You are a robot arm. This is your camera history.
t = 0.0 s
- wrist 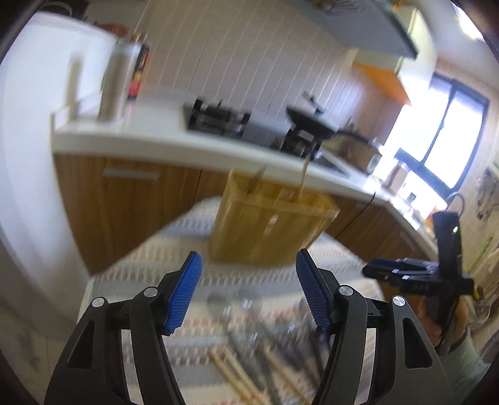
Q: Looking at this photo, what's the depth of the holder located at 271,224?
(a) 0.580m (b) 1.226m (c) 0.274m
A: (c)
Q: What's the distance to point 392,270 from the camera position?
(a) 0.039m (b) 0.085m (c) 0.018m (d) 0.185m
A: (d)
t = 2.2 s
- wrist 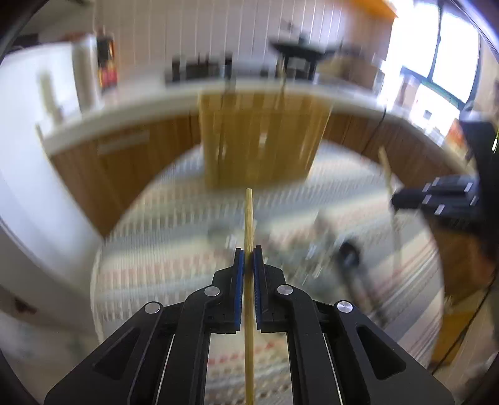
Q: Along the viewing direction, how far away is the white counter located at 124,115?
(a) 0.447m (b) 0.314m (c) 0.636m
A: (b)
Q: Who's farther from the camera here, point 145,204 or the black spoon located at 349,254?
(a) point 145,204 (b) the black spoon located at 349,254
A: (a)
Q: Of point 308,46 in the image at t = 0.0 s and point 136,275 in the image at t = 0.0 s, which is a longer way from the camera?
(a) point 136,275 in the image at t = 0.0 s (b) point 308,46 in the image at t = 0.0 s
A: (b)
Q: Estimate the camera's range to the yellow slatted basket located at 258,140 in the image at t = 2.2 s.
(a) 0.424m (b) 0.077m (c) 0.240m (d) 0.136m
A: (c)
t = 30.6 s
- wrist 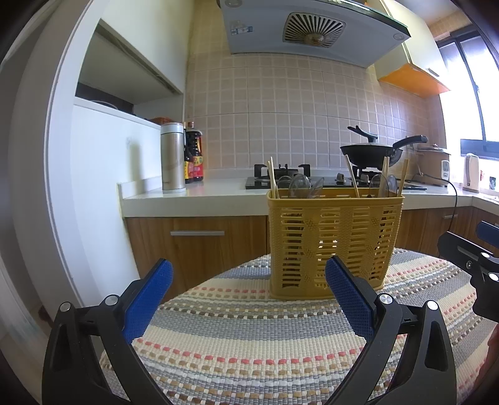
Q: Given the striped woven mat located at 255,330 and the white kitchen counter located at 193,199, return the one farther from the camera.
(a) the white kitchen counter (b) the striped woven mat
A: (a)
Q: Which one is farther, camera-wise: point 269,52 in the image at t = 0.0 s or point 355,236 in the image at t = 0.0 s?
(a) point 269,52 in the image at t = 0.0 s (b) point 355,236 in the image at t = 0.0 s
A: (b)
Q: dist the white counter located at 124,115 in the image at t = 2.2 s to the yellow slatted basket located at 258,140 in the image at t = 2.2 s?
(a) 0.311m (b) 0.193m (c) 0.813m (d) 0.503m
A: (a)
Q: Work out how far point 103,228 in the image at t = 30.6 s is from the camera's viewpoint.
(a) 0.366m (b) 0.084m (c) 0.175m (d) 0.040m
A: (a)
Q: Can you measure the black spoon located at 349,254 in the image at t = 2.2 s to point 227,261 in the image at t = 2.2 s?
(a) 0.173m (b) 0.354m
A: (a)
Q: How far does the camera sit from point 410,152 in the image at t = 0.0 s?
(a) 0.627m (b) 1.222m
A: (b)
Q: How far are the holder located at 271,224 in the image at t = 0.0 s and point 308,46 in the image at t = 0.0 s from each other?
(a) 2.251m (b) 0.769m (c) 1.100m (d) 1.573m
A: (c)
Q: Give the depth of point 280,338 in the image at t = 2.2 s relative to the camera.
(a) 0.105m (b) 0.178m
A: (b)
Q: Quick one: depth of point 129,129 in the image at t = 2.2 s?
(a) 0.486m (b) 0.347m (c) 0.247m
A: (b)
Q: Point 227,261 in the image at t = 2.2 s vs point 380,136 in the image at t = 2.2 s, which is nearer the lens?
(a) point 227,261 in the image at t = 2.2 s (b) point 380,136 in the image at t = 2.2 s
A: (a)
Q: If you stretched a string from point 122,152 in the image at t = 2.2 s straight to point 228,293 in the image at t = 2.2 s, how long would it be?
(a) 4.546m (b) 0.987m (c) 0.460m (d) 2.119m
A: (c)
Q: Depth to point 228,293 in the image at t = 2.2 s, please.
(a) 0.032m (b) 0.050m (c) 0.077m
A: (c)
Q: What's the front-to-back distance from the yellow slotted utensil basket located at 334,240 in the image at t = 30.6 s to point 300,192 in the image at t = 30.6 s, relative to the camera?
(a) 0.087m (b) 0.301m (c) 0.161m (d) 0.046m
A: (d)
